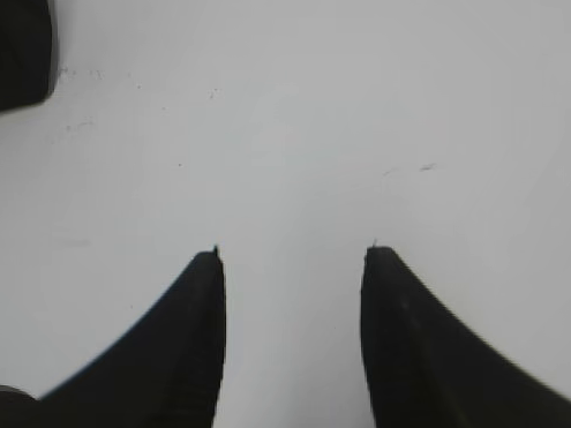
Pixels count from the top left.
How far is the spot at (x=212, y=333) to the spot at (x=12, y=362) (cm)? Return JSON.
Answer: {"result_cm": 25.4}
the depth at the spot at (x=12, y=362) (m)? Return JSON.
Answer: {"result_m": 0.312}
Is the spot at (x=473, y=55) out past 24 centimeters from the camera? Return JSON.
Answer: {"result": true}
